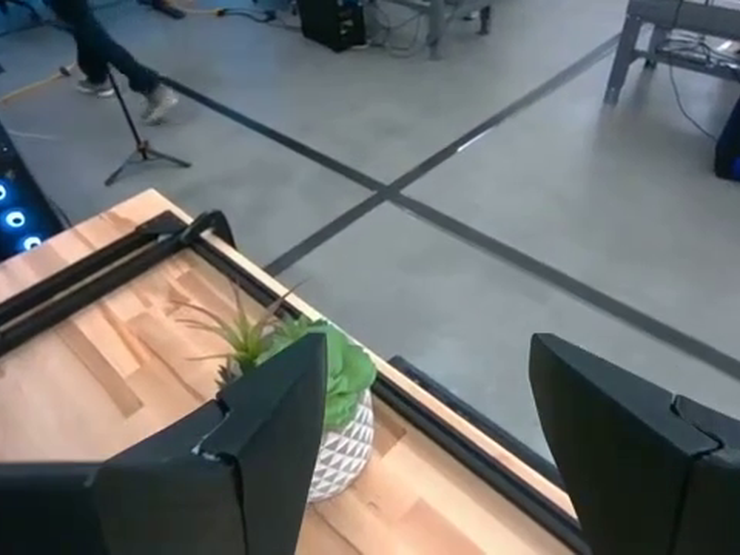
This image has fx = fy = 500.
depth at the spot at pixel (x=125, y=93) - 3.22m
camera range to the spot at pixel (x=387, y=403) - 0.57m
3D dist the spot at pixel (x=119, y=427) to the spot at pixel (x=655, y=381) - 1.50m
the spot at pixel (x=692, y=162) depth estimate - 2.30m
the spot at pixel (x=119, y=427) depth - 0.57m
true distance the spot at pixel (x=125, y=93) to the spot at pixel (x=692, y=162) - 3.26m
